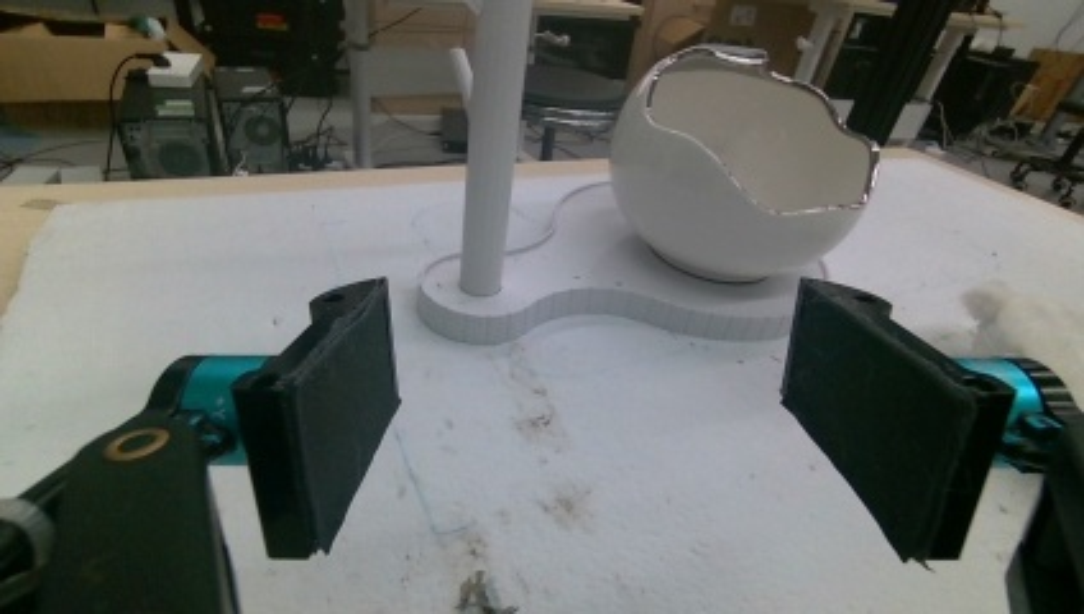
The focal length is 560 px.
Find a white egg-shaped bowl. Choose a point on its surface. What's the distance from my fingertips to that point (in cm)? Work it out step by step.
Where the fingertips would meet: pixel (589, 343), depth: about 11.4 cm
White egg-shaped bowl: pixel (709, 170), depth: about 24.8 cm
Ahead = object depth - fingertip depth = 24.8 - 11.4 = 13.4 cm
Right of the fingertips: about 6.5 cm
Down from the fingertips: about -6.9 cm
Straight-line distance = sqrt(ahead^2 + right^2 + down^2) = sqrt(13.4^2 + 6.5^2 + (-6.9)^2) = 16.4 cm
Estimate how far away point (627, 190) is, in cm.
28.9
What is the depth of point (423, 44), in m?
1.820
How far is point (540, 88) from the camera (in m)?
1.139
